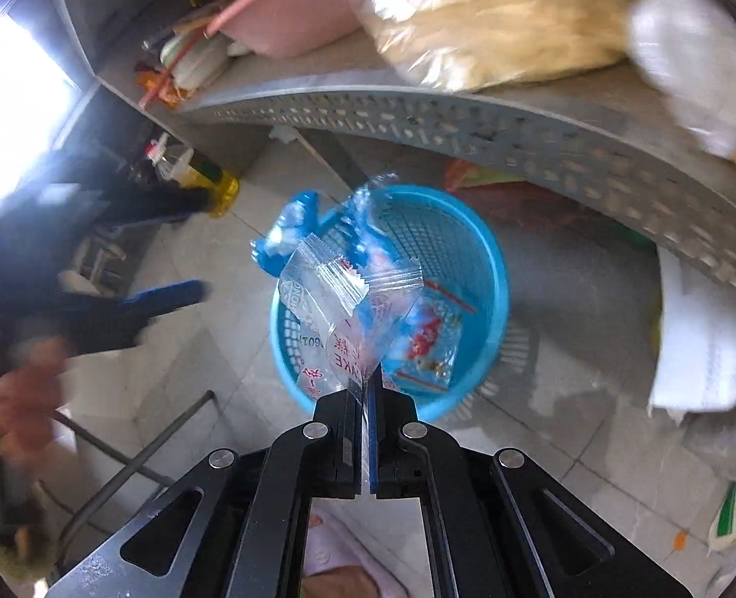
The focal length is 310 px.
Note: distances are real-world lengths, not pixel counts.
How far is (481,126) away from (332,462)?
18.3 cm

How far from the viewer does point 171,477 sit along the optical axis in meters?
0.668

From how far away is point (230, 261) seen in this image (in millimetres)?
800

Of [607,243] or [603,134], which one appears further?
[607,243]

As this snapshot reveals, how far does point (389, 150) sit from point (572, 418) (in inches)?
24.76

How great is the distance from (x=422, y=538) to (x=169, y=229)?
4.725 feet

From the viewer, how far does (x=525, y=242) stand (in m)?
0.439

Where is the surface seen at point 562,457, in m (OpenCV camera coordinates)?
(0.268, 0.219, 0.318)

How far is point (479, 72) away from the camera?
12.3cm

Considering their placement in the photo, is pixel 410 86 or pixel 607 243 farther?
pixel 607 243

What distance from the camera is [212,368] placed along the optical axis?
700mm

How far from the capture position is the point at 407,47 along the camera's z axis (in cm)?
14.8

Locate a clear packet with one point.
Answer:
(346, 307)

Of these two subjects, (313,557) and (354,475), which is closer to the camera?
(354,475)

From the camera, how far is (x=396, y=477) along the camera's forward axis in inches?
2.61

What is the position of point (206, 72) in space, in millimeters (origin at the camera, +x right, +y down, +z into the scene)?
(-333, -463, 435)

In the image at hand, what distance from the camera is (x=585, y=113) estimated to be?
0.309 feet

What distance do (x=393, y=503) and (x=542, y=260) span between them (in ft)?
1.465
